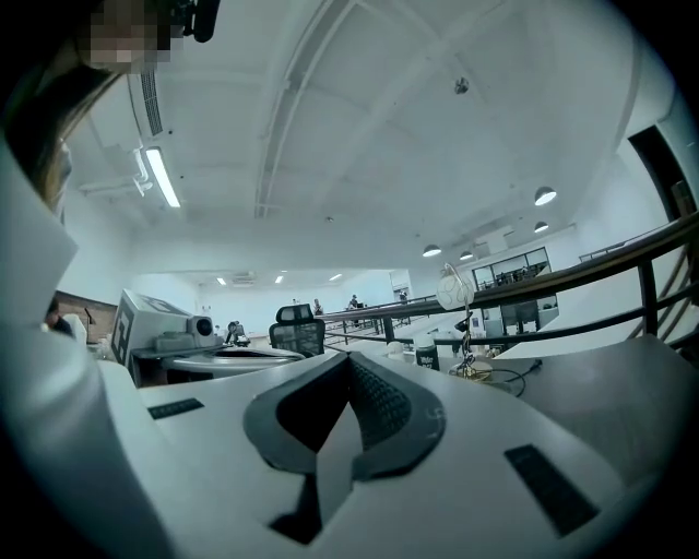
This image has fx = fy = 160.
In camera coordinates, the surface at (x=285, y=376) has a depth of 0.07 meters.
The surface at (x=250, y=256) is at a depth of 3.32 meters.
The range from the camera to the surface at (x=389, y=227) is 4.69 meters.
Looking at the surface at (x=340, y=175) and the surface at (x=287, y=226), what sits nearer the lens is the surface at (x=340, y=175).
From the lens, the surface at (x=323, y=380) is about 0.08 meters away.
The surface at (x=330, y=190) is at a depth of 3.25 meters.
